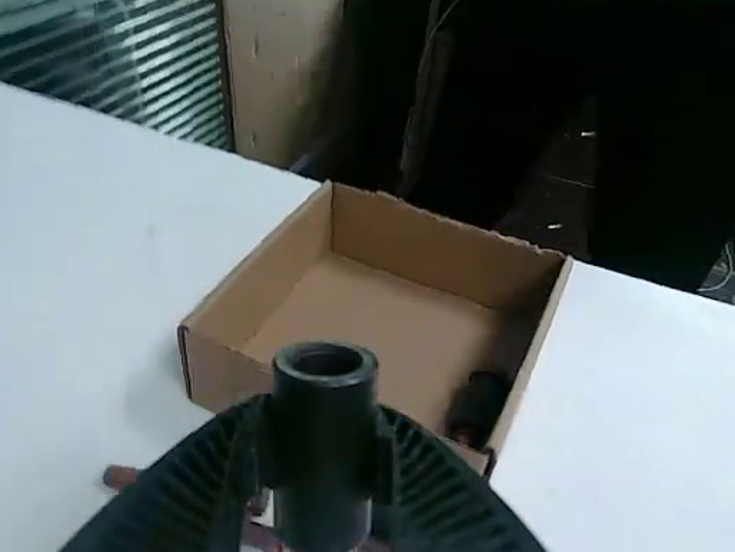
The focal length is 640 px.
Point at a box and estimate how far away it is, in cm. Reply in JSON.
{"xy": [246, 336], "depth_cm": 35.7}
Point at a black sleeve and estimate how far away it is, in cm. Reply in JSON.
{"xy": [323, 438], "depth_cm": 12.3}
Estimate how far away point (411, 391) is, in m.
0.344
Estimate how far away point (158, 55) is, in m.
0.940
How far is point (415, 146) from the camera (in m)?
1.119
